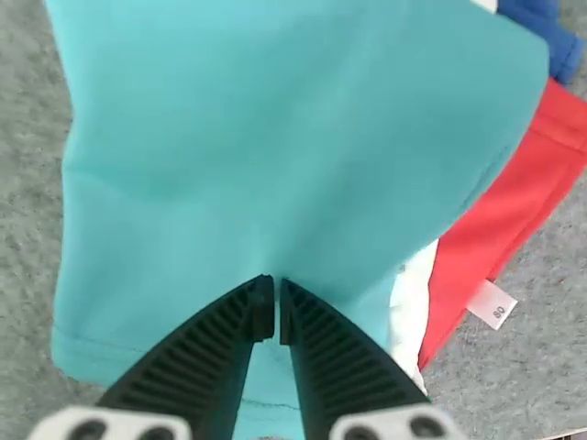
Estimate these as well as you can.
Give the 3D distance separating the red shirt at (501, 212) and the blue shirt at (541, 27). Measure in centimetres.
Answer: 7.8
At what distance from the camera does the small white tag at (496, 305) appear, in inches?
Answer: 7.3
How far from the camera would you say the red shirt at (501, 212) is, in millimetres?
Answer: 175
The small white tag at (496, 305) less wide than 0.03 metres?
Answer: yes
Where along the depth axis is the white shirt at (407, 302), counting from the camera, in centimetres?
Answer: 16.9
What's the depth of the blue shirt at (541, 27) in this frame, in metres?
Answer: 0.171
